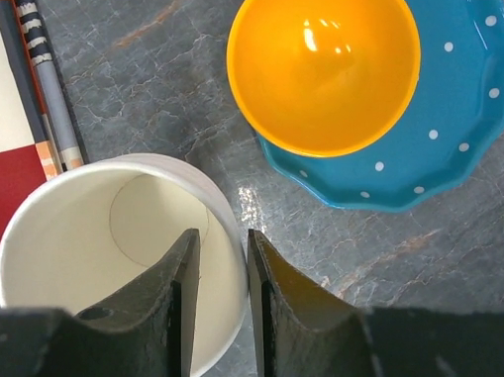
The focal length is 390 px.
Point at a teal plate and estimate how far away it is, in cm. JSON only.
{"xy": [459, 109], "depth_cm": 28.7}
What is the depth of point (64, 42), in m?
0.28
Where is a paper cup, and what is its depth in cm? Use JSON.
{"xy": [105, 220], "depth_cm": 20.6}
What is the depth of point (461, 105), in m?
0.29
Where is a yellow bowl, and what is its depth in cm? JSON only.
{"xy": [325, 51], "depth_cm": 25.2}
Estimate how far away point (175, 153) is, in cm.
29.1
